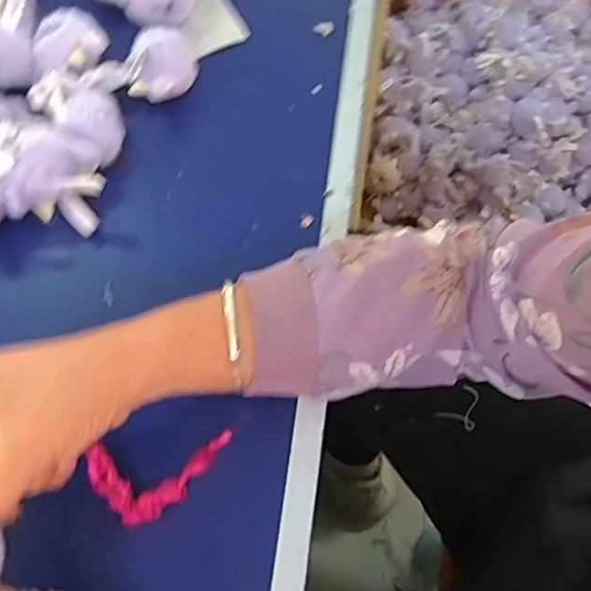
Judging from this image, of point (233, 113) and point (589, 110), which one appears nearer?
point (233, 113)

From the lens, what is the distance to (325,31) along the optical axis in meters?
0.53

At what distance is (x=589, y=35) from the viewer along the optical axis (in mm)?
1022

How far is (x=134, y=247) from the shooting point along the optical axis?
449mm

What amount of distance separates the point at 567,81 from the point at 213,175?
2.400 ft

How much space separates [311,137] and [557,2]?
76.4 centimetres

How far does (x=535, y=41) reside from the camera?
1.02 m

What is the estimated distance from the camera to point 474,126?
3.210 feet

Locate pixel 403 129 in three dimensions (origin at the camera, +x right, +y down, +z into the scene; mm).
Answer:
(181, -277, 1013)

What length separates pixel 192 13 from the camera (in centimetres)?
54.2

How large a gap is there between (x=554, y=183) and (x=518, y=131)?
0.10m

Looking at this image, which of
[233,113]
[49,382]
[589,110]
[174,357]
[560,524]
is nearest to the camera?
[49,382]

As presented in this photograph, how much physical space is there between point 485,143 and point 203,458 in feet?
2.56

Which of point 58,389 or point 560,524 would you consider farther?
point 560,524

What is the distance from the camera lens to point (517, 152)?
96.9 centimetres

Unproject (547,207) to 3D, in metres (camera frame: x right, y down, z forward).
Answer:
(0.400, -0.140, 0.964)

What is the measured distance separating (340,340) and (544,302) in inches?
4.50

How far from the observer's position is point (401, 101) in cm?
102.5

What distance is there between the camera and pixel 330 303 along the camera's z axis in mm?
350

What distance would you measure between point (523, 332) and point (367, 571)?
2.012ft

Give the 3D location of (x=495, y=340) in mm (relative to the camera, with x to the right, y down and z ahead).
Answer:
(118, 27, 358)

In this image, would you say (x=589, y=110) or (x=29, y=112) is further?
(x=589, y=110)

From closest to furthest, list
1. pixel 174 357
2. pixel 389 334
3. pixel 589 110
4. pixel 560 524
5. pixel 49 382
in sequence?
pixel 49 382 → pixel 174 357 → pixel 389 334 → pixel 560 524 → pixel 589 110
